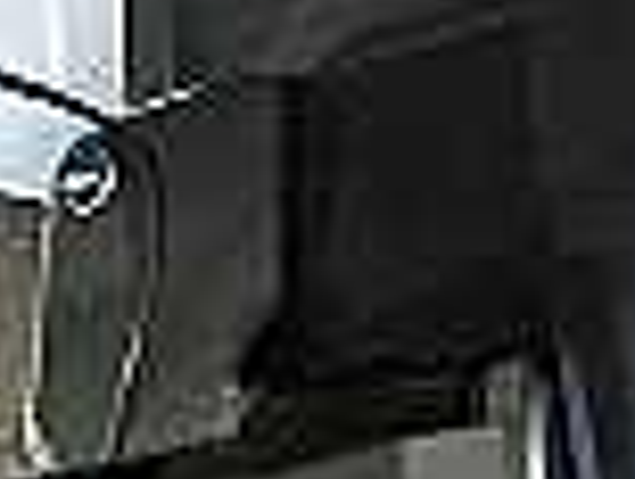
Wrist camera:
the spot at pixel (606, 284) depth: 39.3 cm
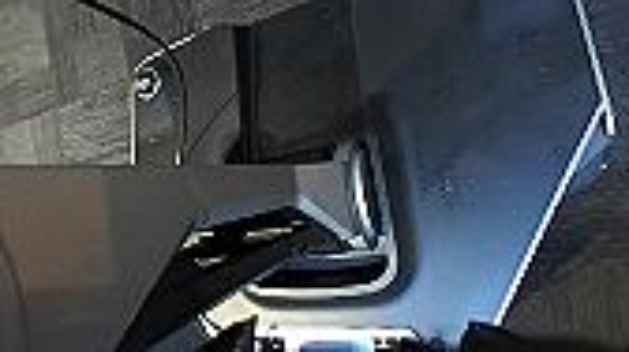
the spot at pixel (406, 260) depth: 38.0 cm
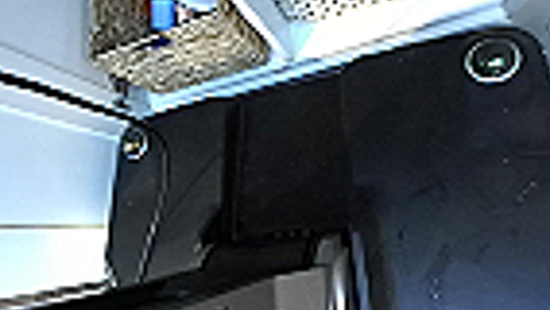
the spot at pixel (183, 122) depth: 58.0 cm
